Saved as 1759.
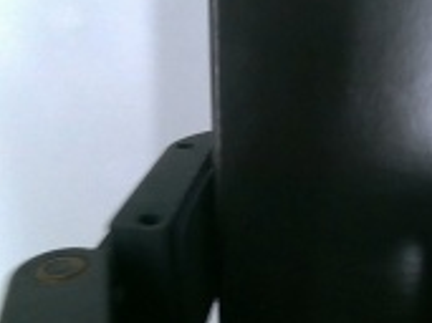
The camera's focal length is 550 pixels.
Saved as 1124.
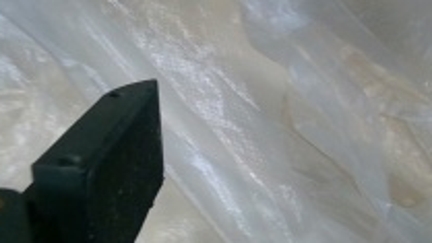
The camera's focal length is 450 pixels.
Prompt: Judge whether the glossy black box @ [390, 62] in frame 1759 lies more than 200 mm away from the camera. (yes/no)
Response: no

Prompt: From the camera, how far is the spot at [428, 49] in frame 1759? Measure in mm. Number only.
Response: 77

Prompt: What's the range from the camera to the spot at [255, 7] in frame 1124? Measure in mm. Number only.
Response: 179

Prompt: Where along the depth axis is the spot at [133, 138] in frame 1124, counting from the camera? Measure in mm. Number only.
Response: 85

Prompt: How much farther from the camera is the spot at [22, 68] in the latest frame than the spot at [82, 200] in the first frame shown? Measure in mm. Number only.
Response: 112

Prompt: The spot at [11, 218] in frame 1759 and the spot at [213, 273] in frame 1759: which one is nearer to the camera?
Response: spot at [213, 273] in frame 1759

